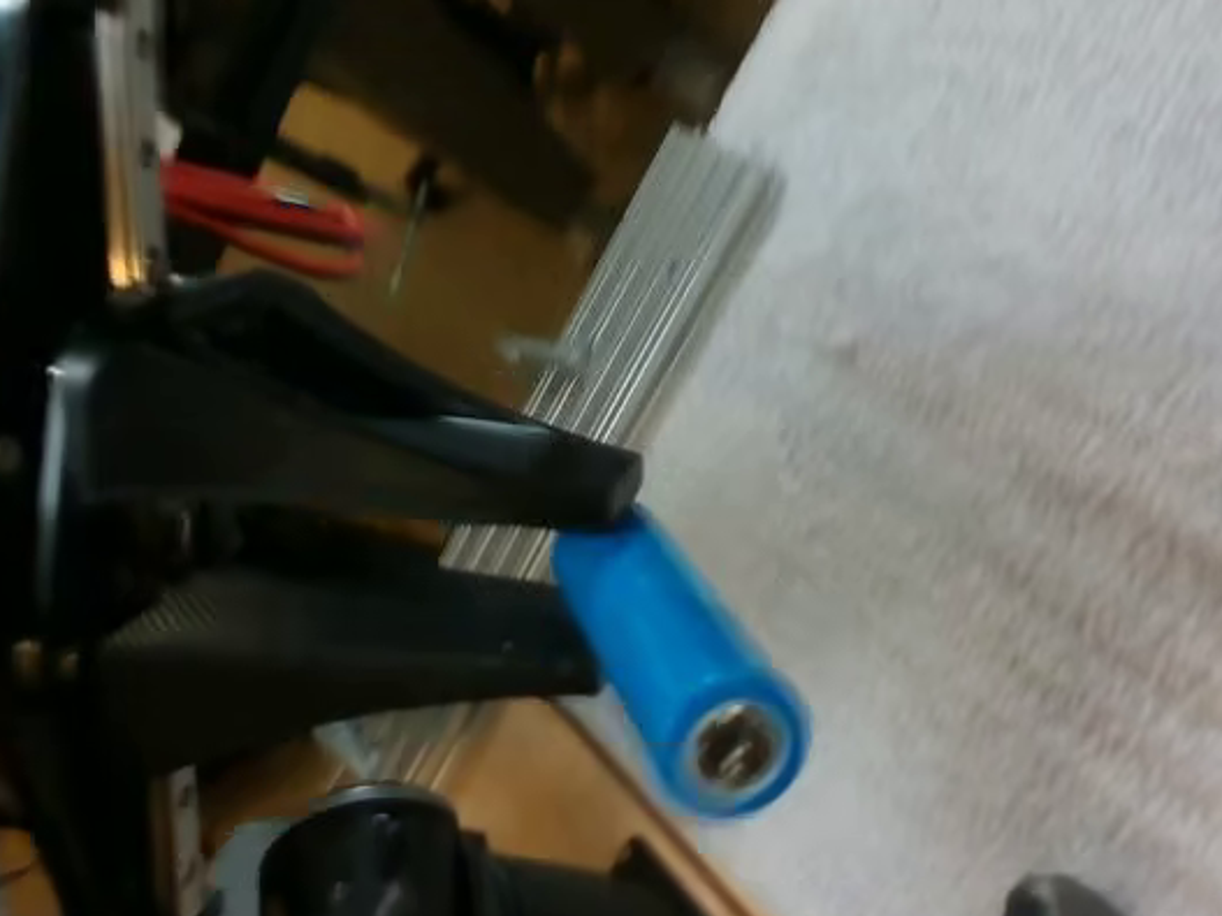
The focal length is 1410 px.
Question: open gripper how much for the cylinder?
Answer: 1.8 cm.

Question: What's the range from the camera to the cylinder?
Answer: 16.3 cm.

